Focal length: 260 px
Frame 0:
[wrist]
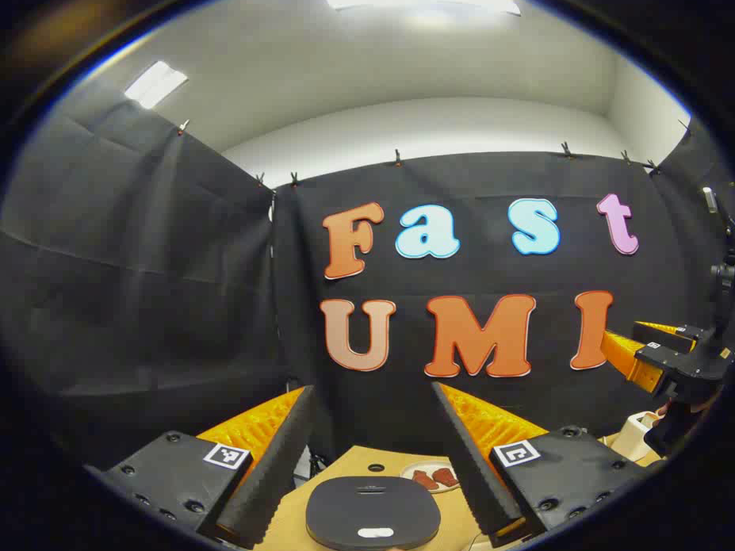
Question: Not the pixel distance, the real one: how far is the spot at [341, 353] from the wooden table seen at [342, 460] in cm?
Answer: About 49 centimeters

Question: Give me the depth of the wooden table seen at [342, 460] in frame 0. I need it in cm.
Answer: About 67 centimeters

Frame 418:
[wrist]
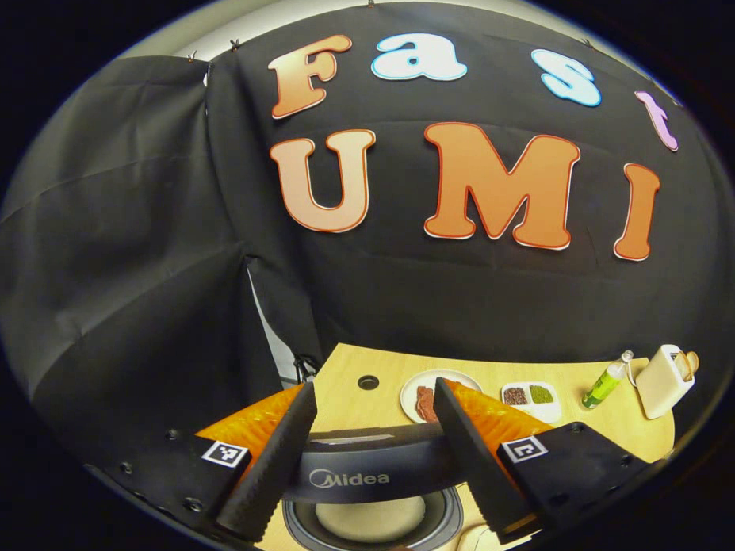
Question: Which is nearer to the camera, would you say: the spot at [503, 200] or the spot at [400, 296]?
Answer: The spot at [503, 200]

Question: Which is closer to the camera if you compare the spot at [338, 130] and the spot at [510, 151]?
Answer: The spot at [510, 151]

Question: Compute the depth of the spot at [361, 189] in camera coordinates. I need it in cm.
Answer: About 59 centimeters

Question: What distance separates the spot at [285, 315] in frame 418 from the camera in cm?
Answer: About 97 centimeters

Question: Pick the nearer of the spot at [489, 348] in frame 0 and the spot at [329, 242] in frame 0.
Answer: The spot at [489, 348] in frame 0

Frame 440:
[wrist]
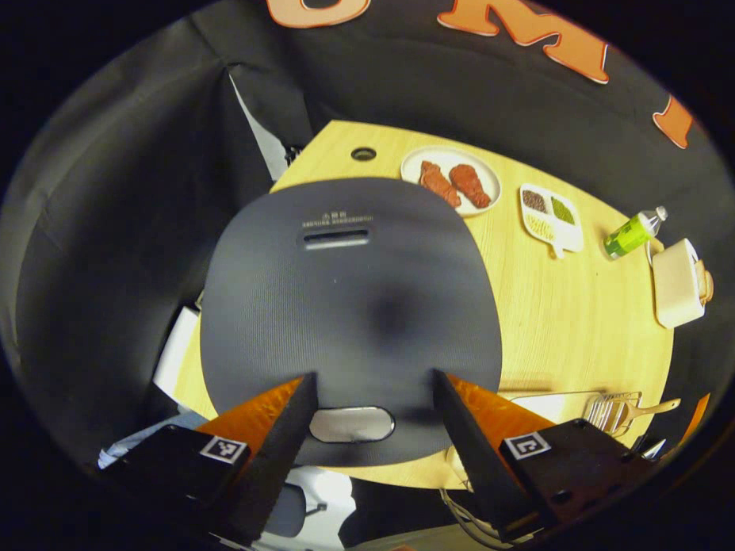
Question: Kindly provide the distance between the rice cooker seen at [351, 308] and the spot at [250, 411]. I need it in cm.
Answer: About 10 centimeters

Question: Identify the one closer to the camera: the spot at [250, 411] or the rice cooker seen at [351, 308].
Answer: The spot at [250, 411]

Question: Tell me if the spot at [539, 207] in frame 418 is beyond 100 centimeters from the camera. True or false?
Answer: False

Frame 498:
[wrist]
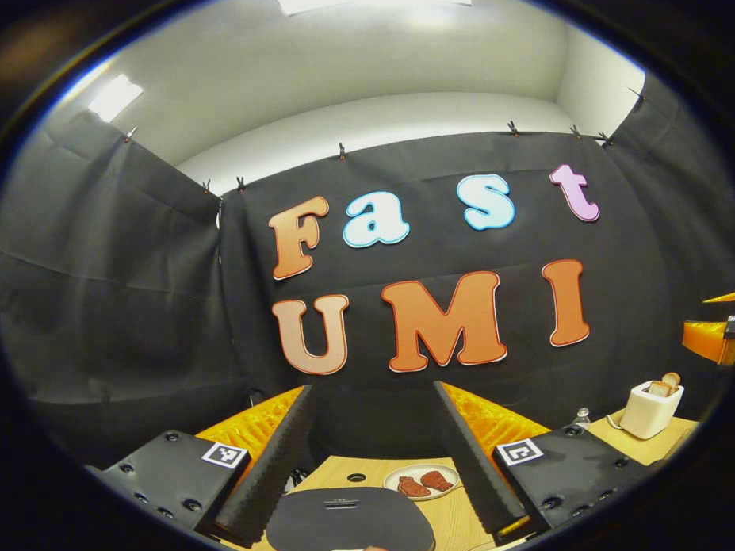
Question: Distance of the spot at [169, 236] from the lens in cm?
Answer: About 75 centimeters

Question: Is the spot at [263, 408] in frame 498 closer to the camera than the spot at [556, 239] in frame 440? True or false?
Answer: True

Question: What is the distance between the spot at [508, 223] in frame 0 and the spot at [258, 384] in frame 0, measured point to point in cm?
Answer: About 118 centimeters

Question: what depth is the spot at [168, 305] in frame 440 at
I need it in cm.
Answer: About 74 centimeters

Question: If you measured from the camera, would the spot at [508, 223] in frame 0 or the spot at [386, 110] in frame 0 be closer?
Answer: The spot at [508, 223] in frame 0

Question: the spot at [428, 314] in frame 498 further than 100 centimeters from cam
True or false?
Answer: False

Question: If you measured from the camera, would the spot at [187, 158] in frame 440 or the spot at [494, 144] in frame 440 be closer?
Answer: The spot at [494, 144] in frame 440

